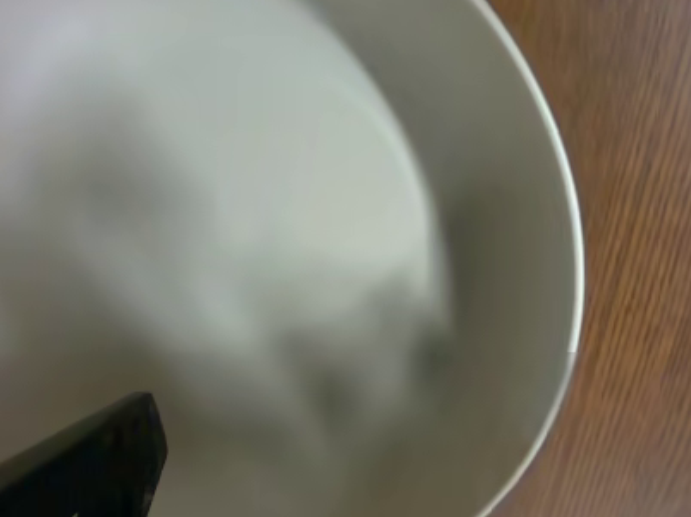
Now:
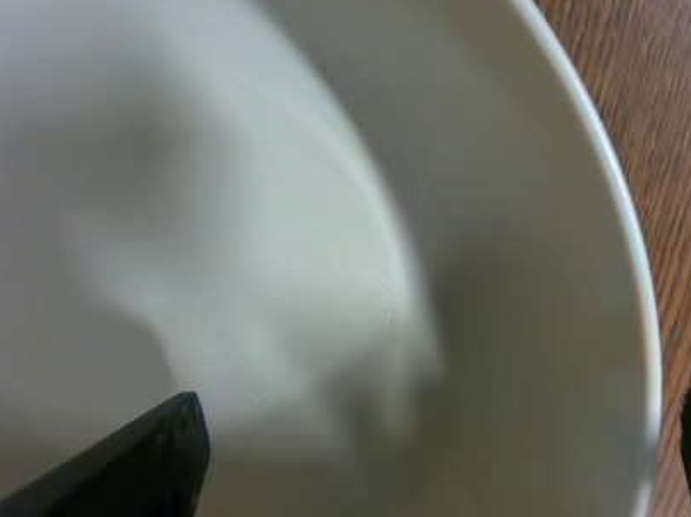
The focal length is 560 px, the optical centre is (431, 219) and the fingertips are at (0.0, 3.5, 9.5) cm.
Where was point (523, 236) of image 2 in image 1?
[509, 181]
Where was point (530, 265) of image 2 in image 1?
[514, 202]
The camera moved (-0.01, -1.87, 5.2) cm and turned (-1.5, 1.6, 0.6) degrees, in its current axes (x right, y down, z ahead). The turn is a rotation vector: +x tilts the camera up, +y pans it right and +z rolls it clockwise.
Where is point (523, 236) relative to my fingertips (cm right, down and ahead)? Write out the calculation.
In image 1: (509, 181)
Lens distortion: small
With the camera's turn undone = (509, 181) rotated by (1.5, -1.6, -0.6) degrees = (493, 166)
Shift in y = 166 - 236 = -70 px
Pixels from centre = 166 - 219 = -53 px
Depth = (focal length * move down - pixels from centre * move ahead) / shift = (560 * (-1.87) - (-53) * 5.2) / (-70) = (-1047.2 - (-275.6)) / (-70) = -771.6 / (-70) = 11.0 cm
Right of the camera = (x - centre x) * depth / focal length = (523 - 431) * 11.0 / 560 = 1.8 cm
Down from the camera = (y - centre y) * depth / focal length = (236 - 219) * 11.0 / 560 = 0.3 cm
Offset = (right, down, depth) - fingertips = (1.8, 0.3, 11.0) - (0.0, 3.5, 9.5) = (1.8, -3.2, 1.5) cm
Between the fingers? no
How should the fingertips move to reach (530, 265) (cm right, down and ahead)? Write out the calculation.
In image 1: (514, 202)
Lens distortion: small
With the camera's turn undone = (514, 202) rotated by (1.5, -1.6, -0.6) degrees = (498, 187)
Shift in y = 187 - 265 = -78 px
Pixels from centre = 187 - 219 = -32 px
Depth = (focal length * move down - pixels from centre * move ahead) / shift = (560 * (-1.87) - (-32) * 5.2) / (-78) = (-1047.2 - (-166.4)) / (-78) = -880.8 / (-78) = 11.3 cm
Right of the camera = (x - centre x) * depth / focal length = (530 - 431) * 11.3 / 560 = 2.0 cm
Down from the camera = (y - centre y) * depth / focal length = (265 - 219) * 11.3 / 560 = 0.9 cm
Offset = (right, down, depth) - fingertips = (2.0, 0.9, 11.3) - (0.0, 3.5, 9.5) = (2.0, -2.6, 1.8) cm
Between the fingers? no
